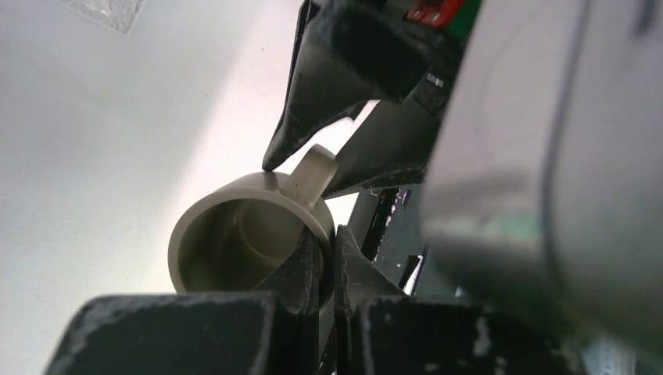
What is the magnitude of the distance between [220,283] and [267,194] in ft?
0.205

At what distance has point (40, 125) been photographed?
22.7cm

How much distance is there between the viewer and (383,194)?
35.1cm

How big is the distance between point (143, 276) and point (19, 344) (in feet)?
0.267

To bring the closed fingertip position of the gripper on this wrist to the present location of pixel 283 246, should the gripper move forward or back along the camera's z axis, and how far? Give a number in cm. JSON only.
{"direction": "forward", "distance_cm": 2.5}

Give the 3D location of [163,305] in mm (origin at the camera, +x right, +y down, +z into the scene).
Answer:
(-17, 12, 33)

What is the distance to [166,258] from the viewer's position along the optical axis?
0.857ft

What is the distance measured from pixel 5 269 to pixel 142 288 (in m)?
0.082

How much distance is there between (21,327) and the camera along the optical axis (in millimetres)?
224

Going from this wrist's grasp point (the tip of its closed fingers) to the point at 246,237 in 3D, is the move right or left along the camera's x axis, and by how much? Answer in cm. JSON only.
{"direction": "left", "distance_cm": 4.4}

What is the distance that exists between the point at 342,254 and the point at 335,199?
0.731 ft

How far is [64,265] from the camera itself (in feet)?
0.767

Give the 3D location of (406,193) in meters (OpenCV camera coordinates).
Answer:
(0.078, 0.005, 0.356)

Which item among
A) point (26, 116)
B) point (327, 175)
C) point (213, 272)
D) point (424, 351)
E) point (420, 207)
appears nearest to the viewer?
point (424, 351)

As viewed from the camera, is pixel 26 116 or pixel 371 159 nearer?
pixel 371 159

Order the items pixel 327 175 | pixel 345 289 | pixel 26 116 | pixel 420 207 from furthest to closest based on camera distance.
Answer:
pixel 420 207
pixel 26 116
pixel 327 175
pixel 345 289

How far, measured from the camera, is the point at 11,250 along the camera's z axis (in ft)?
0.726

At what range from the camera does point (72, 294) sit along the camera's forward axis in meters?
0.236

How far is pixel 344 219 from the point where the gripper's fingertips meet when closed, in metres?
0.182

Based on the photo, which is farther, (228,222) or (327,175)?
(228,222)

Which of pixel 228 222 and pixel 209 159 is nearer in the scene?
pixel 228 222

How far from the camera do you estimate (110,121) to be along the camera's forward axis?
0.802 feet

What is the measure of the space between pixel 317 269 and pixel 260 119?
225mm

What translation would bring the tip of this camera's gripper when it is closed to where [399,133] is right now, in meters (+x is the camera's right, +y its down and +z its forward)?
(0.028, -0.040, -0.015)

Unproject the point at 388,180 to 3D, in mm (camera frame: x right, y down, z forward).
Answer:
(23, -4, 138)

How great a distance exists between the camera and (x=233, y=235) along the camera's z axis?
0.171 meters

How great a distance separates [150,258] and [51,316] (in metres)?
0.070
